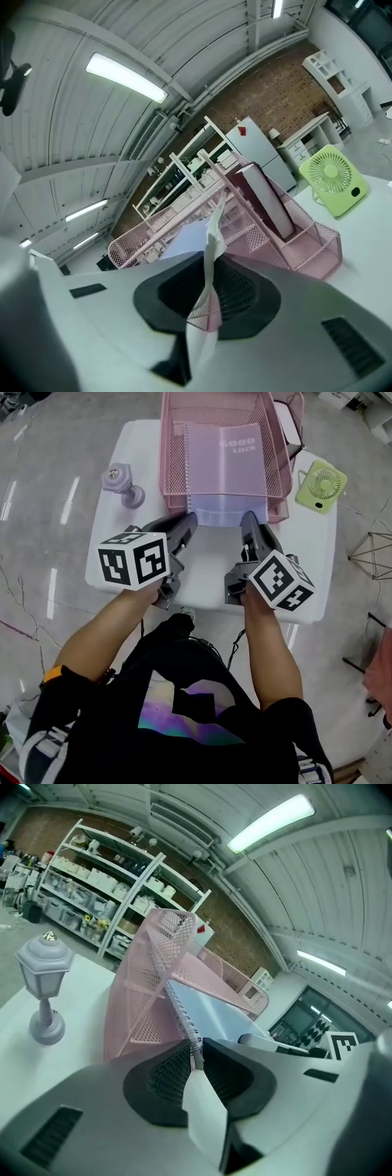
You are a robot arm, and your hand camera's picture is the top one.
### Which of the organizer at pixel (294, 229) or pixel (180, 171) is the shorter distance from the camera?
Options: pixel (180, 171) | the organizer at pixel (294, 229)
the organizer at pixel (294, 229)

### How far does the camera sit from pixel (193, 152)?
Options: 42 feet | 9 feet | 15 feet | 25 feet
9 feet

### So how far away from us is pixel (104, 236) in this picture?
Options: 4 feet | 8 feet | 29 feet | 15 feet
15 feet

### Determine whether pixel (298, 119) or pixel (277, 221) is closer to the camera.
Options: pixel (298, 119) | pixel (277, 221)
pixel (277, 221)

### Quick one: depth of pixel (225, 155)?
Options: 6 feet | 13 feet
6 feet

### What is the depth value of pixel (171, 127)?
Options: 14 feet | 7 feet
7 feet

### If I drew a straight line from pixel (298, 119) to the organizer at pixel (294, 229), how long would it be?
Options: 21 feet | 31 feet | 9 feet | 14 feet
9 feet

